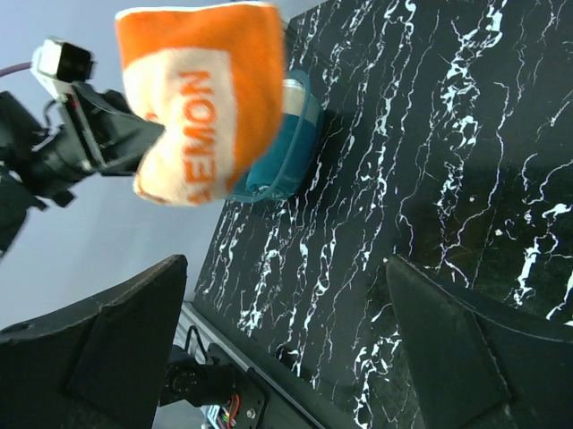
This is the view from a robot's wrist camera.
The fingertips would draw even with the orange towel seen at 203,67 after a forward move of 22.7 cm.
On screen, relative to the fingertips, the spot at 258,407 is lower.
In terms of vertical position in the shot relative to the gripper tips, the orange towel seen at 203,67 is further up.
